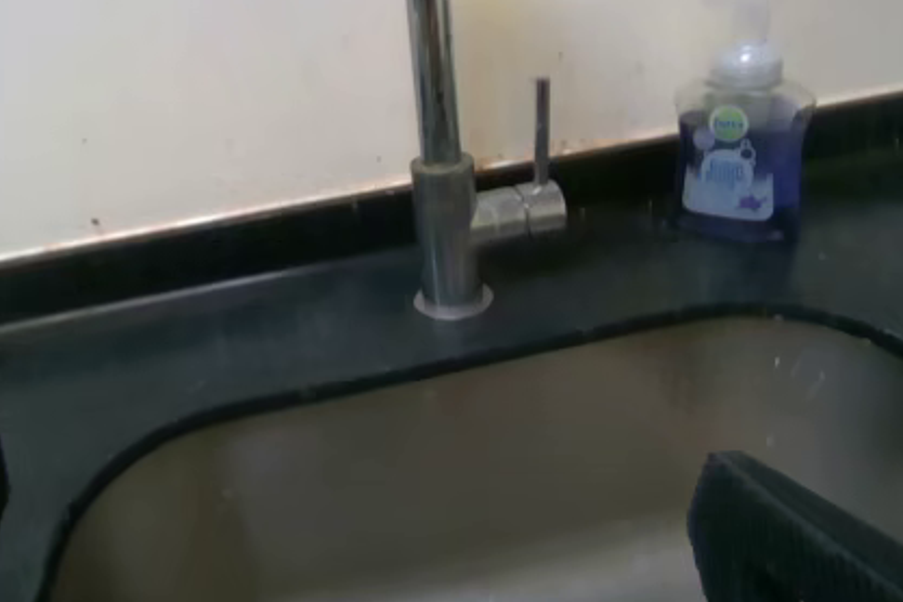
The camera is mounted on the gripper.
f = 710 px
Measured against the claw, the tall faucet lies right.
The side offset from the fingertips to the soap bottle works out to 24.7 cm right.
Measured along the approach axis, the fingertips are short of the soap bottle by 36.8 cm.
